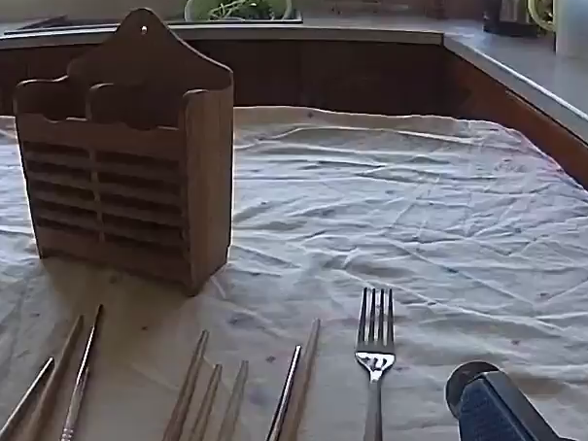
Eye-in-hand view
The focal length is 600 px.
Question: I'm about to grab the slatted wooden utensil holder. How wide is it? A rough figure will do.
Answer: Approximately 157 mm

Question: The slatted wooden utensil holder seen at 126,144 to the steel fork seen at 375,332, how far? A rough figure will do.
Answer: Approximately 199 mm

